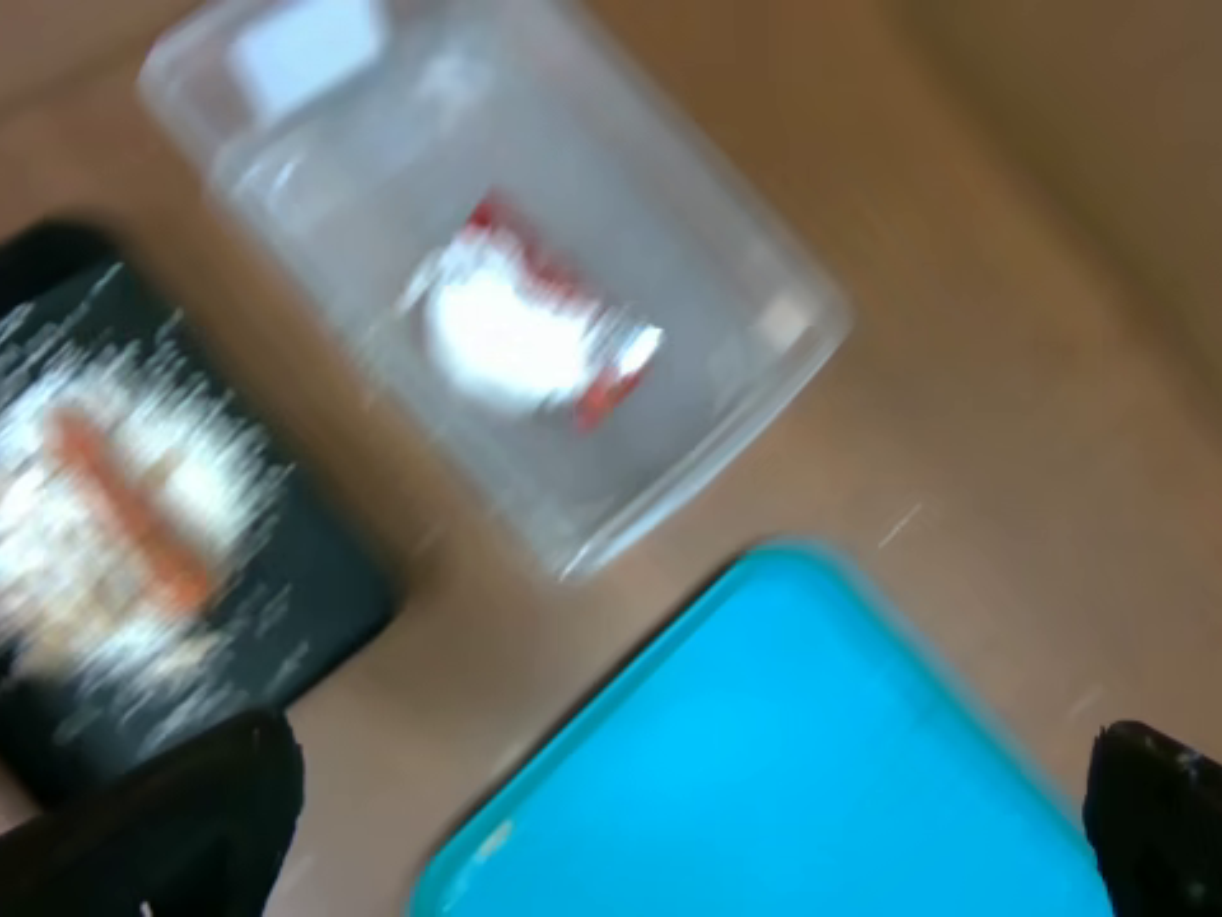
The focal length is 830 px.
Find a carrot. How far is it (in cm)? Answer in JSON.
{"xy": [182, 582], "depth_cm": 41.2}
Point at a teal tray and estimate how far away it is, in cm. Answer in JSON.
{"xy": [777, 778], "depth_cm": 46.9}
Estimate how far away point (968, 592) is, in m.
0.52
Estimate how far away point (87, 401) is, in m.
0.42
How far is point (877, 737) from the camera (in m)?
0.49
